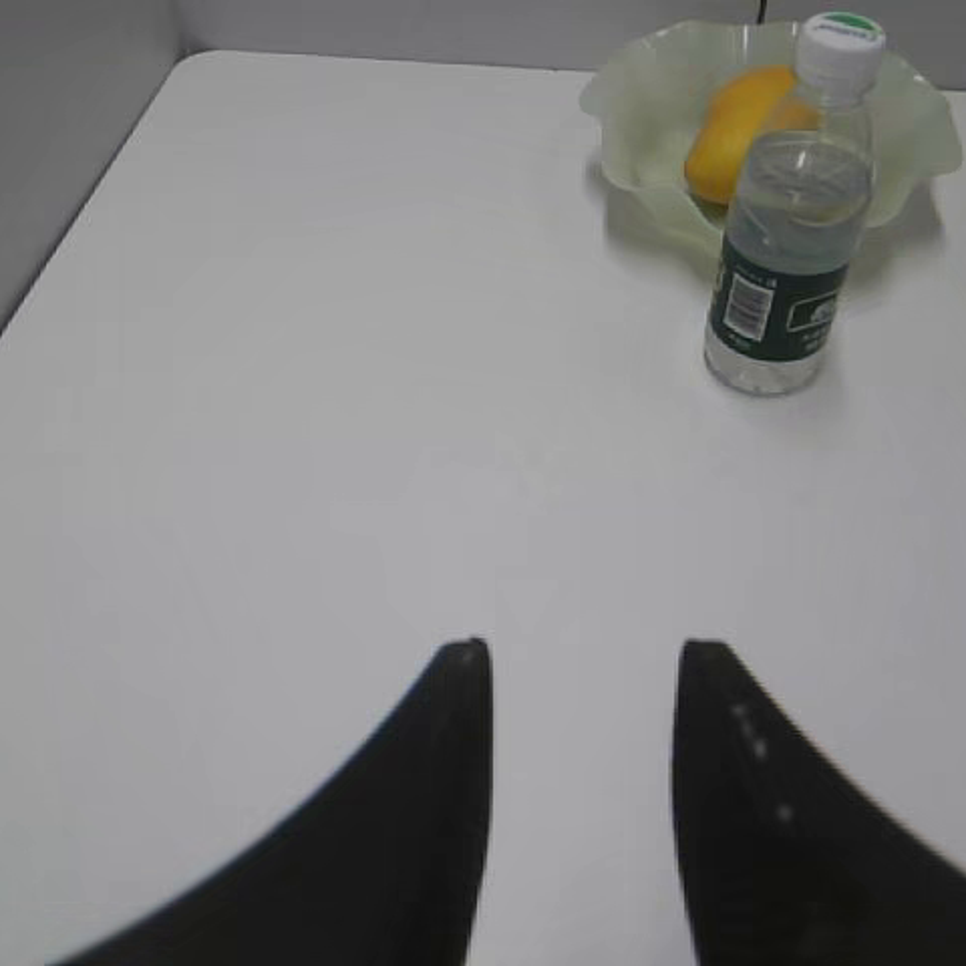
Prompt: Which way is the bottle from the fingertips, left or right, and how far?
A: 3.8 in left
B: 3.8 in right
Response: B

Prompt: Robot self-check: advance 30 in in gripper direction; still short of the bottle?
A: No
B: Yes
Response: A

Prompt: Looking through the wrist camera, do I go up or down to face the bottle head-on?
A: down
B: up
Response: B

